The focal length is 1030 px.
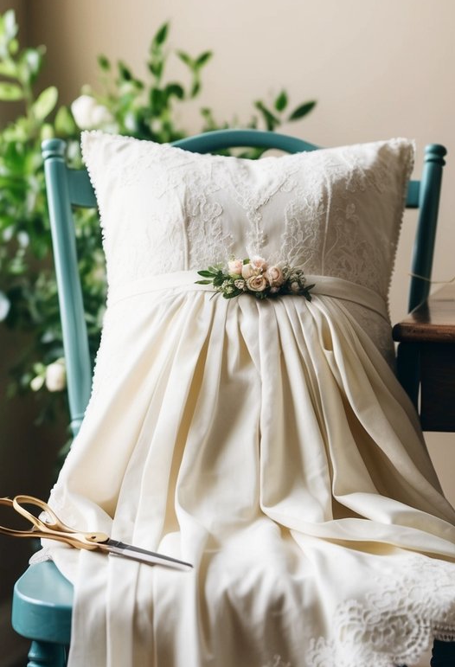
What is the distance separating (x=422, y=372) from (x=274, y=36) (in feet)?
3.44

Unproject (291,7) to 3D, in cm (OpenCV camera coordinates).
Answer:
(13, -66, 209)

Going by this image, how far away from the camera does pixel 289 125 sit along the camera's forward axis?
212cm

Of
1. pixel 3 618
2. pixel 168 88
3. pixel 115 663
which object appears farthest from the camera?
pixel 3 618

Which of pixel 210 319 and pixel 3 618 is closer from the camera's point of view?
pixel 210 319

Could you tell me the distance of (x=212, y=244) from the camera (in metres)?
1.38

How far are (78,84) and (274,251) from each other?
1.07 m

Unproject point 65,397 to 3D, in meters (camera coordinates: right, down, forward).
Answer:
(-0.34, 0.13, 2.13)

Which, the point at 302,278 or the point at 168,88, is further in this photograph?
the point at 168,88

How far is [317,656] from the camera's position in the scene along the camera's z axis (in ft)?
3.39

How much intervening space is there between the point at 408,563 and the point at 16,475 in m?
1.41

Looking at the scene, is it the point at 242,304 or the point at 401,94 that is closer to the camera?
the point at 242,304

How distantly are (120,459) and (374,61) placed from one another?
1.11 meters

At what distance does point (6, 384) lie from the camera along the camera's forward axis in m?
2.29

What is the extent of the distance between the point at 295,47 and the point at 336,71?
99 millimetres

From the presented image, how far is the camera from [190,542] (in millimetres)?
1114

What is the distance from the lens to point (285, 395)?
1309mm

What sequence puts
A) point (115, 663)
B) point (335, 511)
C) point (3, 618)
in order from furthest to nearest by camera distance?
1. point (3, 618)
2. point (335, 511)
3. point (115, 663)

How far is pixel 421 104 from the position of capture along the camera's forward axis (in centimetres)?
204

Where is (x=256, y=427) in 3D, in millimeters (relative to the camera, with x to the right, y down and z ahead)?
(36, 118, 1282)

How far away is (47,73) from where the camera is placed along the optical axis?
2297mm

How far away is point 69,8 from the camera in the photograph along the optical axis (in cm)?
226

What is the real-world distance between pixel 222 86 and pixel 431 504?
1172 mm
